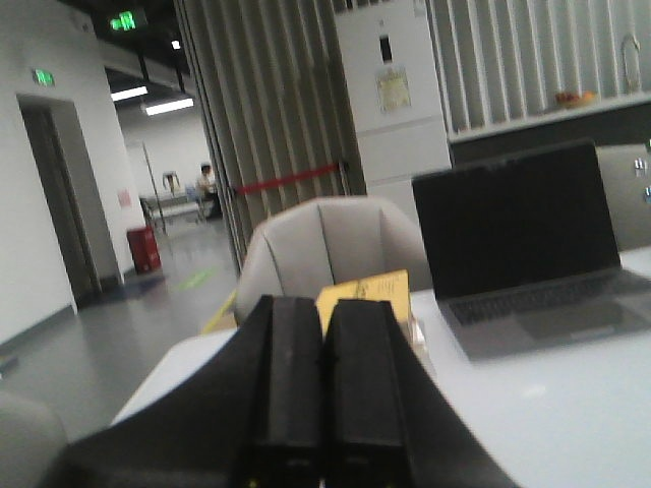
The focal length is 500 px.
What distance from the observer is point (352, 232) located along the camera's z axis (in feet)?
3.984

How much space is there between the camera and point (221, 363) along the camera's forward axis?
0.088 metres

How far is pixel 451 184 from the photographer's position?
83.2cm

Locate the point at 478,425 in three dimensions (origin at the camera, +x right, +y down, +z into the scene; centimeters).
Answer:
(14.9, 20.0, 49.2)

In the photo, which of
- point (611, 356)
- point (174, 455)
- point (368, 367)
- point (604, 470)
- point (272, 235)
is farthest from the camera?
point (272, 235)

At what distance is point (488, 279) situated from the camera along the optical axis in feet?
2.704

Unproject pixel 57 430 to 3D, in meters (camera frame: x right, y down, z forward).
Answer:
(-0.396, 0.309, 0.741)

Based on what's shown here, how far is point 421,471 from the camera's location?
0.218ft

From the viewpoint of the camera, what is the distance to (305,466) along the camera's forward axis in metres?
0.072

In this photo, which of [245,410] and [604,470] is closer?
[245,410]

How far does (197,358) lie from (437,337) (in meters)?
0.397

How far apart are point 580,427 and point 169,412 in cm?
48.4

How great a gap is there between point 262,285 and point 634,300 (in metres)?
0.726

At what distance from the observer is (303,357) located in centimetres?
9.4

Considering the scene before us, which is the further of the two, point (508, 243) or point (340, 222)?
point (340, 222)

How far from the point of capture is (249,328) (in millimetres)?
100

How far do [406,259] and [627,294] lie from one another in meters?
0.501

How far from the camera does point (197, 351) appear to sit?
2.847ft

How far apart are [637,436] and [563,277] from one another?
41.6 centimetres

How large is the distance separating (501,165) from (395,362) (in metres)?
0.797

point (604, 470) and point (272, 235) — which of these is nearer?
point (604, 470)

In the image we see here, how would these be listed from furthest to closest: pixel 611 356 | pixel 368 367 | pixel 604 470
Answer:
pixel 611 356
pixel 604 470
pixel 368 367

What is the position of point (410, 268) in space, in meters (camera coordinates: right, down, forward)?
(0.192, 0.109, 1.136)
